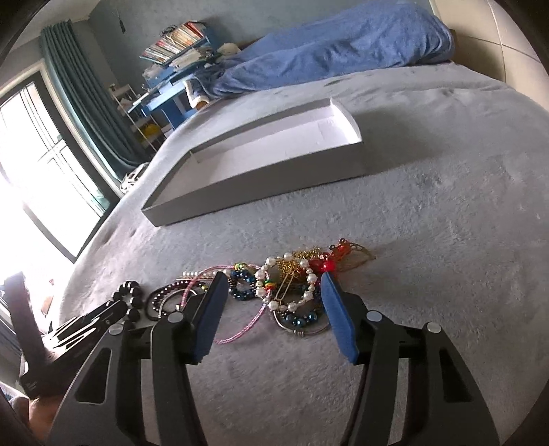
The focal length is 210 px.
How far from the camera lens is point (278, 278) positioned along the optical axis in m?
0.135

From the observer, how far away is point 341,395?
7.7 centimetres

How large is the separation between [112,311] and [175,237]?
0.121 meters

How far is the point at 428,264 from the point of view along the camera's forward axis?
0.106 meters

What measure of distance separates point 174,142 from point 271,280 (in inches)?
26.92

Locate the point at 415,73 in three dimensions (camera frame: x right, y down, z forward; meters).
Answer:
(0.464, -0.492, 0.425)

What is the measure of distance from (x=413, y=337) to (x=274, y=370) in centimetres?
7.8

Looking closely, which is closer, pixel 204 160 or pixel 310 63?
pixel 204 160

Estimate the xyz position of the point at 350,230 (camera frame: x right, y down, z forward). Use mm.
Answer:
(59, 4, 152)

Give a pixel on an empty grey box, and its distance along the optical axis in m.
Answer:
(260,178), 0.201 m

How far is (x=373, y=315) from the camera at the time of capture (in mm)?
73

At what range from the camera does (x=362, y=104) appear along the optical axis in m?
0.327

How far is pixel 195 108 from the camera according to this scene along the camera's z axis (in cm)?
98.9

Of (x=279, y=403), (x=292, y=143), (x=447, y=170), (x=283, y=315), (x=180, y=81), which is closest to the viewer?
(x=279, y=403)

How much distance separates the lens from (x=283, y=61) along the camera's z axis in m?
0.769

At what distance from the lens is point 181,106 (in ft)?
5.703

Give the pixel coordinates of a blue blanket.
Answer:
[329,45]

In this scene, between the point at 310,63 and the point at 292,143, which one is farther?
the point at 310,63
